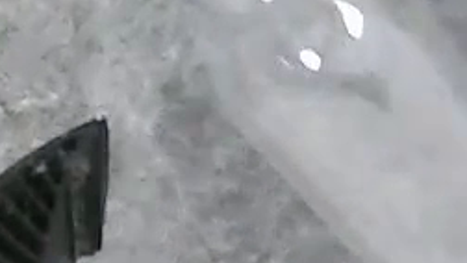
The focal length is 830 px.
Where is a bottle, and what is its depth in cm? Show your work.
Pixel: (327, 56)
Opposite edges: (293, 185), (447, 39)
Span in pixels = √((447 - 293)² + (185 - 39)²) = 212 px
Actual span ≈ 4.7 cm
Distance = focal length × actual span / span in pixels = 830 × 4.7 / 212 = 18.4 cm
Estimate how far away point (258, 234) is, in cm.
19.3
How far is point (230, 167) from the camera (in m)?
0.185
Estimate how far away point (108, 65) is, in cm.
17.1
